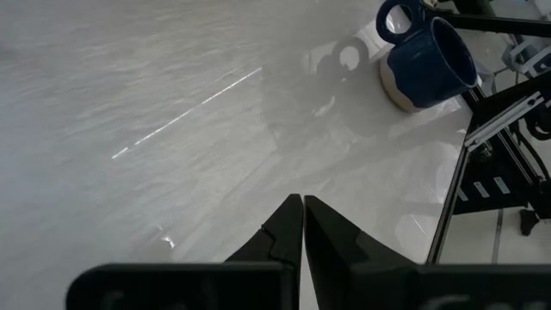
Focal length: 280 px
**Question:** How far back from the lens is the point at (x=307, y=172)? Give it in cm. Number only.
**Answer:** 28.7

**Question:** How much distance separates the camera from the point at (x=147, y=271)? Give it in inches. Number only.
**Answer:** 1.3

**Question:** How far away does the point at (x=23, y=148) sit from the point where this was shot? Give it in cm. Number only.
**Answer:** 16.5

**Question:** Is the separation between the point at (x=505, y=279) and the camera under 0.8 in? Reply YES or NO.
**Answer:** NO

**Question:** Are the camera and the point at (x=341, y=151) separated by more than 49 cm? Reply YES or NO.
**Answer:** NO

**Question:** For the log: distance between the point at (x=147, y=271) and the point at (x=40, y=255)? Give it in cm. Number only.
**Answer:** 17.5

